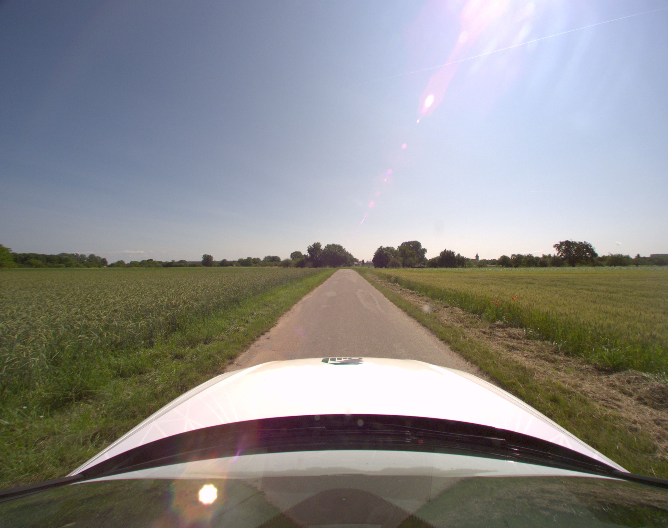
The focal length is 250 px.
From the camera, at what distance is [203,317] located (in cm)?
610

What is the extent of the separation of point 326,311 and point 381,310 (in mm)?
1813

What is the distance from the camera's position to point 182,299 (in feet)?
22.1

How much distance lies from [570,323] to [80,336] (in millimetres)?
7654

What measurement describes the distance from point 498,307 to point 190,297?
8198 millimetres

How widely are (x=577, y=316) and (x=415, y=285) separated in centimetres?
898

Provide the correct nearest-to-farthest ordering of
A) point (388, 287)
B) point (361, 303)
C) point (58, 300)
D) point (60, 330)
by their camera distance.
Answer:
point (60, 330) < point (58, 300) < point (361, 303) < point (388, 287)

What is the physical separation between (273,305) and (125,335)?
4905 millimetres

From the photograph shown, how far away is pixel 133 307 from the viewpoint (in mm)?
5368

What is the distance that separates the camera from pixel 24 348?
291cm

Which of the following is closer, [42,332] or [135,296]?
[42,332]

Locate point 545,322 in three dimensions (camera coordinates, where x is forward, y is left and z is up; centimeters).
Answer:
(484, -401, -114)

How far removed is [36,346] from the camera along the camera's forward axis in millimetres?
3029

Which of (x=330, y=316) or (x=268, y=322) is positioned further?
(x=330, y=316)

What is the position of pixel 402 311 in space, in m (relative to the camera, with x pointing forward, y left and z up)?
(8.05, -2.06, -1.56)

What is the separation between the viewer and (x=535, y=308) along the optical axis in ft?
17.4

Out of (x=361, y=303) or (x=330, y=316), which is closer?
(x=330, y=316)

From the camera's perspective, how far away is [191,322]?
571cm

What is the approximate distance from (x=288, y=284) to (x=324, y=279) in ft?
25.8

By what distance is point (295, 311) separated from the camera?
829 centimetres

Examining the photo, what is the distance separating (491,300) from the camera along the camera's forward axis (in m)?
6.83

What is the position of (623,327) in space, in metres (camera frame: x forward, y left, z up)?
(3.97, -4.53, -1.02)

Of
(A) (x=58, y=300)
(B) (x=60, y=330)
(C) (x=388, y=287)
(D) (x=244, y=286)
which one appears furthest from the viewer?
(C) (x=388, y=287)
